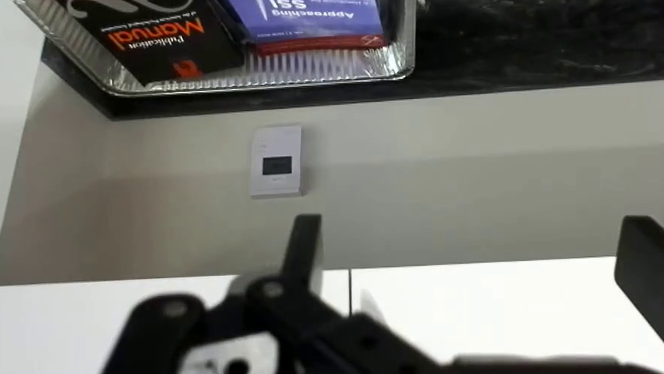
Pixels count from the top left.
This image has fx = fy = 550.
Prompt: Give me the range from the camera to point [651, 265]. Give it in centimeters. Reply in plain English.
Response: Point [651, 265] has a depth from the camera of 13.6 centimetres.

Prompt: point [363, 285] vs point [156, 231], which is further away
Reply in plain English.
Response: Seen from the camera, of point [363, 285] and point [156, 231] the further one is point [156, 231].

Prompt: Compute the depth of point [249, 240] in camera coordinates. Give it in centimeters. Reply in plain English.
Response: From the viewpoint of this photo, point [249, 240] is 90.8 centimetres away.

